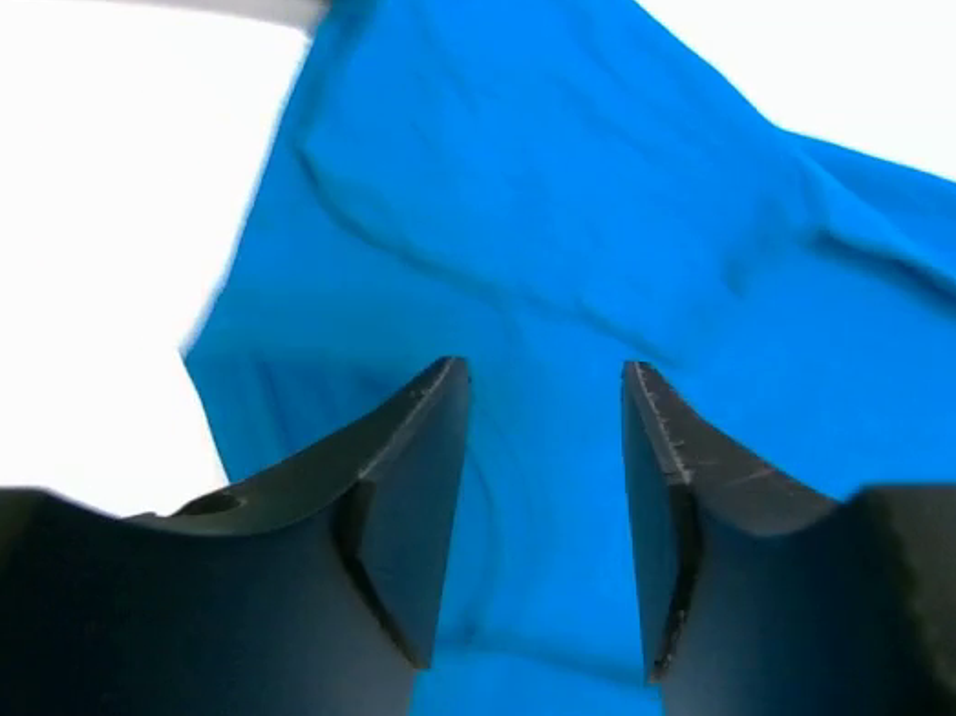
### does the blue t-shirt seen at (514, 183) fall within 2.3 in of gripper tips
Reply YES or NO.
NO.

